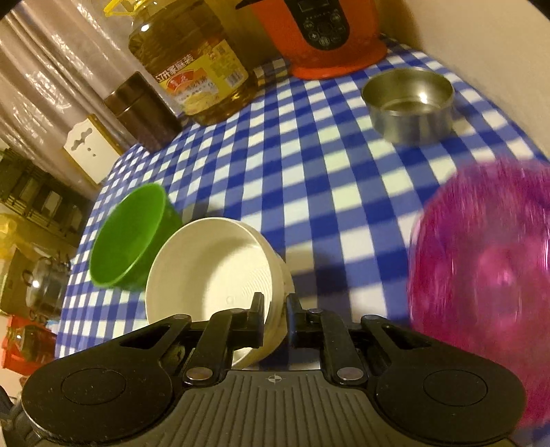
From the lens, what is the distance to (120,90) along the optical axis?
0.42 m

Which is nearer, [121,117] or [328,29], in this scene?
[328,29]

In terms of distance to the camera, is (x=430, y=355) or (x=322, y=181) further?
(x=322, y=181)

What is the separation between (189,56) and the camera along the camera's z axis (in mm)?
344

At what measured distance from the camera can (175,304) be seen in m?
0.19

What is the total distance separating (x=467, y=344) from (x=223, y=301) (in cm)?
18.0

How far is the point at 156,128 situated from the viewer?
20.39 inches

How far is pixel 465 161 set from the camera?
0.20 meters

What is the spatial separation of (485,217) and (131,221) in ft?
1.36

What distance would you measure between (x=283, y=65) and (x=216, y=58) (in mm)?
196

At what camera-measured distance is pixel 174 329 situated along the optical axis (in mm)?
79

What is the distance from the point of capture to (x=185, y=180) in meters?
0.41

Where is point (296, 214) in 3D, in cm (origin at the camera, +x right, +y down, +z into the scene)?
(2.3, -2.4, 26.6)

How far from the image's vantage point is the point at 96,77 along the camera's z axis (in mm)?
1062

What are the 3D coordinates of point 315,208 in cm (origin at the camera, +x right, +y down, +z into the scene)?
(4.2, -3.0, 25.9)

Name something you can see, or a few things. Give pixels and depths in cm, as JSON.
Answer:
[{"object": "steel bowl", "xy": [409, 102], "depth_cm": 26.4}, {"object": "pink bowl", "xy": [487, 275], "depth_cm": 14.4}]

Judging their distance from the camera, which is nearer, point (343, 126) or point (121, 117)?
point (343, 126)

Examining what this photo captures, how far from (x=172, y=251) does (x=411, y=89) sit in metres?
0.33
